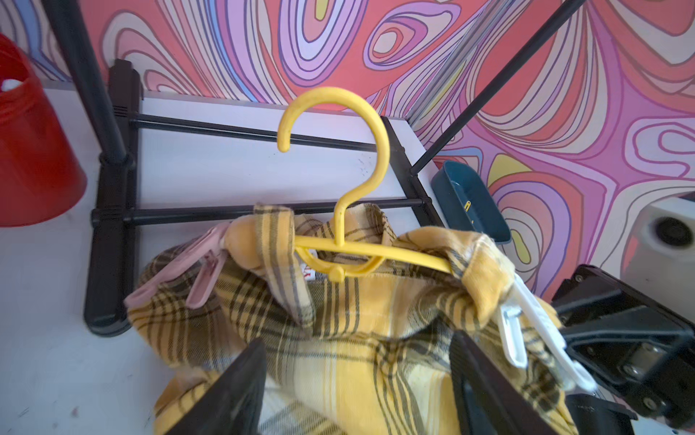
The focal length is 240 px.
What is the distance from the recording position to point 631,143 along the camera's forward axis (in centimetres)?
49.0

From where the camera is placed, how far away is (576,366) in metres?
0.164

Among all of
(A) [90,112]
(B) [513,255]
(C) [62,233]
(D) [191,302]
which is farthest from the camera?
(B) [513,255]

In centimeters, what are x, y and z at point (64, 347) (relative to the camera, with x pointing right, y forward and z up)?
(-27.9, 23.8, -12.2)

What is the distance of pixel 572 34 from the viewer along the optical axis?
54.0 centimetres

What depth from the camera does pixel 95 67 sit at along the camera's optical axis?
225 mm

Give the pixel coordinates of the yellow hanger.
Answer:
(380,154)

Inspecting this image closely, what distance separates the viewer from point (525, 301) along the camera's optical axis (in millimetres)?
151

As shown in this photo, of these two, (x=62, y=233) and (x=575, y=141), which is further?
(x=575, y=141)

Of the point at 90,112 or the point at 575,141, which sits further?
the point at 575,141

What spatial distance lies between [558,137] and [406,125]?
40.7cm

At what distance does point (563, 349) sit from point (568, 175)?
23.09 inches

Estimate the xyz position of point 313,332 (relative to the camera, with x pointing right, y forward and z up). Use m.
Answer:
(-0.024, 0.167, -0.076)

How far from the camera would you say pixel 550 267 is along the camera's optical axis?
0.626m

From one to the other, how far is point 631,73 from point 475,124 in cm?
31.0

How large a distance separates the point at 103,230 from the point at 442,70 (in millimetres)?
873

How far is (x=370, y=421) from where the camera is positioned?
15.8 centimetres

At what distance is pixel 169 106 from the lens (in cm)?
43.2
